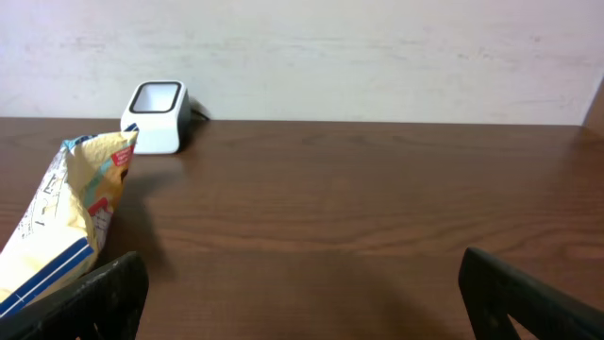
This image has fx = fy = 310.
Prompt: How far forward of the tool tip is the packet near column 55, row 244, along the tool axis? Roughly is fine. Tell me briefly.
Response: About 103 mm along the axis.

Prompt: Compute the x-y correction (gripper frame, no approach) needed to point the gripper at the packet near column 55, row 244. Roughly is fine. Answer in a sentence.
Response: It's 176 mm to the left and 69 mm down in the gripper's frame.

